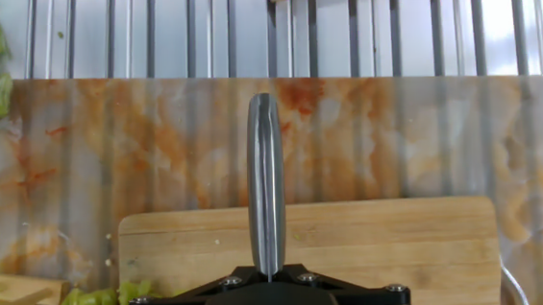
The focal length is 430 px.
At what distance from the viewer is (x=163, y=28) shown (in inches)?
17.28

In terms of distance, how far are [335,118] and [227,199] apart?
131 millimetres

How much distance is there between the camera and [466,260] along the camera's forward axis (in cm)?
38.6

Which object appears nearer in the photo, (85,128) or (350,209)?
(350,209)

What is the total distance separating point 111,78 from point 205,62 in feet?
0.310

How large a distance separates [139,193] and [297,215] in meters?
0.153

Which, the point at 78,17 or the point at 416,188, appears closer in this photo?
the point at 416,188

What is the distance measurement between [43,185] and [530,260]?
1.525ft

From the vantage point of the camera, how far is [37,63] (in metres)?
0.438

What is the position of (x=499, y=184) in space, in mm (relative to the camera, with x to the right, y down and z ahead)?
(214, 30, 409)

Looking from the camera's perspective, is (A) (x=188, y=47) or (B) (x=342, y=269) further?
(A) (x=188, y=47)

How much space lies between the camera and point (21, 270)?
41.4 centimetres

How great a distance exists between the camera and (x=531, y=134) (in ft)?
1.356

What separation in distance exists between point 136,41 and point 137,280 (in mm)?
232

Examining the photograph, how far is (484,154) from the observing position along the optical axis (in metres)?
0.413

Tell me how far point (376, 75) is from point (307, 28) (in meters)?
0.083

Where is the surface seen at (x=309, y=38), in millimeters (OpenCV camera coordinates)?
(38, -113, 433)

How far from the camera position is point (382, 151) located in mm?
416

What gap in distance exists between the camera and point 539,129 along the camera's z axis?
0.414 metres

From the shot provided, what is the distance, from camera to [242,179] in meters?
0.417

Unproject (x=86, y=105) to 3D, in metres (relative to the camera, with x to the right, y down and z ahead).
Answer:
(-0.182, -0.046, 0.430)
